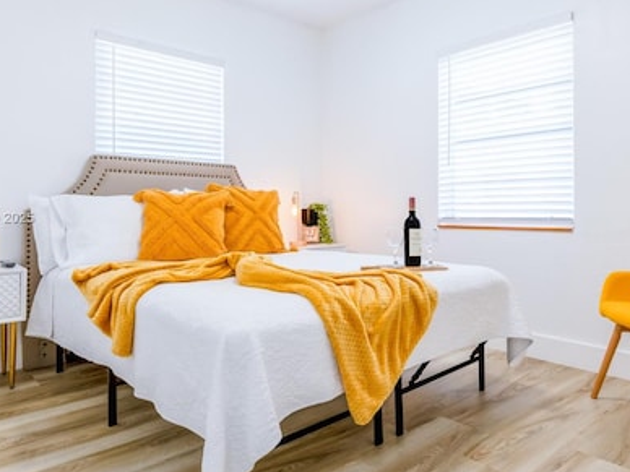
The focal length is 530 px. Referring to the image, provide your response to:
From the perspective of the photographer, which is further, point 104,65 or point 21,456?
point 104,65

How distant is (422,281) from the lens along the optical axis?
216cm

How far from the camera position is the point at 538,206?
3.25 m

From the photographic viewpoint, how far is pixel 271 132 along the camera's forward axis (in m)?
4.46

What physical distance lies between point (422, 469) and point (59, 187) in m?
2.69

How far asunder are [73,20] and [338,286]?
103 inches

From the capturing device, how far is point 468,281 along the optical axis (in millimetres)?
2363

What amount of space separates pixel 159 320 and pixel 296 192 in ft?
9.35

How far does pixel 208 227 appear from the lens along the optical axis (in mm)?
3122

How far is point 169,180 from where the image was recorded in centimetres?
371

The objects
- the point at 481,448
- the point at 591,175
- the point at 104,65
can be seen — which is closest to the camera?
the point at 481,448

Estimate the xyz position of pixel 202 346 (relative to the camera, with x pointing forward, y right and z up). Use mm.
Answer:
(1635, -337, -331)

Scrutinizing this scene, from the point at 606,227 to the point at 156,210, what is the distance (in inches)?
101

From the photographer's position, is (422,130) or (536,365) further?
(422,130)

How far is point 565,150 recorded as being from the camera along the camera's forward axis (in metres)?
3.10

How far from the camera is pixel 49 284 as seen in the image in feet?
9.59

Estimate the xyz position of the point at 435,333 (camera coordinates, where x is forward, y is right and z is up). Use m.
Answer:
(2.17, 0.50, -0.40)

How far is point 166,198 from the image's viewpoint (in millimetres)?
3131

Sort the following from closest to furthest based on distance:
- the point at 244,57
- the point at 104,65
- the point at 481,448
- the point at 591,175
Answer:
the point at 481,448 < the point at 591,175 < the point at 104,65 < the point at 244,57

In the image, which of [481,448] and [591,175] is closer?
[481,448]

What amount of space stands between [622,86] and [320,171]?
2.59 metres

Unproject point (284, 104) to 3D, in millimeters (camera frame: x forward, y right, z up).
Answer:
(4547, -251, 1134)

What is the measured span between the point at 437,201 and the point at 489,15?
132 centimetres
